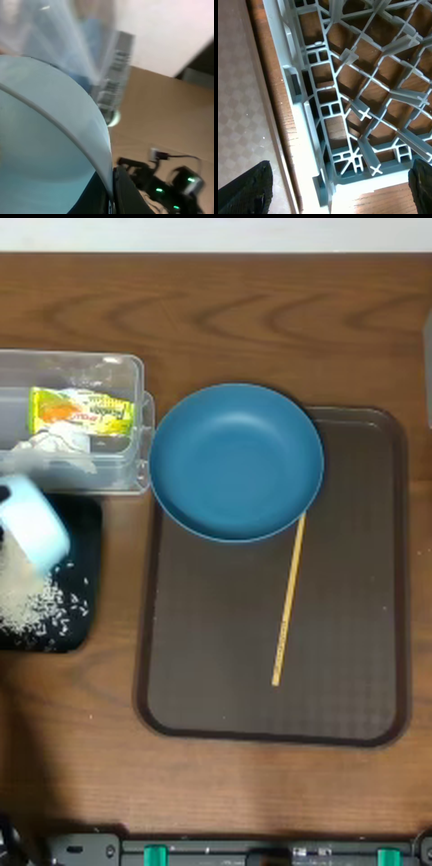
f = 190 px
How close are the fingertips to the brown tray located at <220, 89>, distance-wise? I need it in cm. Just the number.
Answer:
22.2
